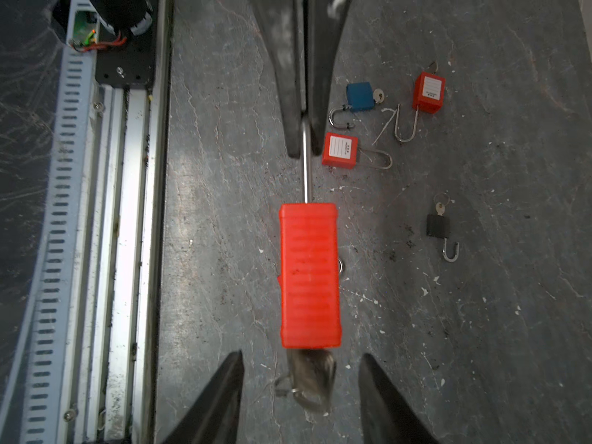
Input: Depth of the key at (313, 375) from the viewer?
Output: 94 mm
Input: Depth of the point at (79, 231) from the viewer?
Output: 316 mm
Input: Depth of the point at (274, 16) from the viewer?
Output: 83 mm
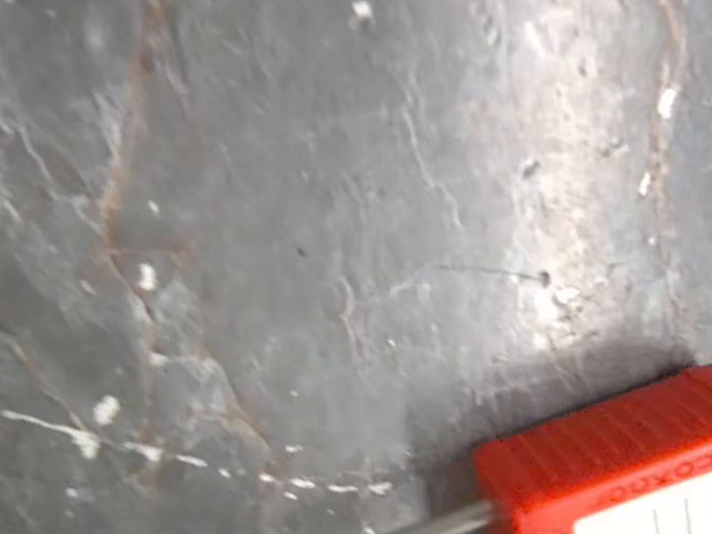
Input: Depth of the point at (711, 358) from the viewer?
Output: 128 mm
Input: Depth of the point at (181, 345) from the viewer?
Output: 107 mm
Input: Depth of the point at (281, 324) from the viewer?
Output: 109 mm
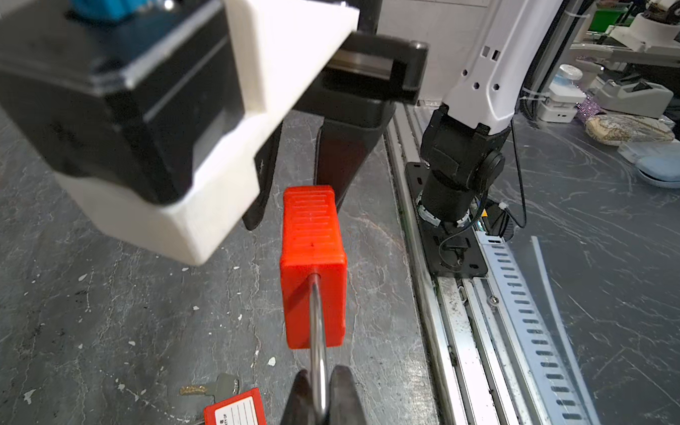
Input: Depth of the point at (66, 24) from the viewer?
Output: 48 mm
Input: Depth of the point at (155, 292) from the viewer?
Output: 354 mm
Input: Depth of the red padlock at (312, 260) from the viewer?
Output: 103 mm
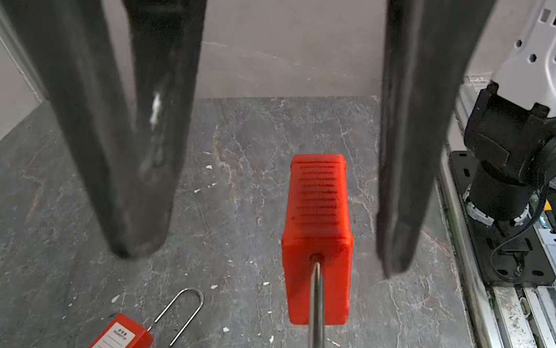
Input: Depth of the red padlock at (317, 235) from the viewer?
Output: 100 mm
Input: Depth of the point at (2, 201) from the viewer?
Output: 538 mm
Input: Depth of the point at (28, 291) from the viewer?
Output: 418 mm
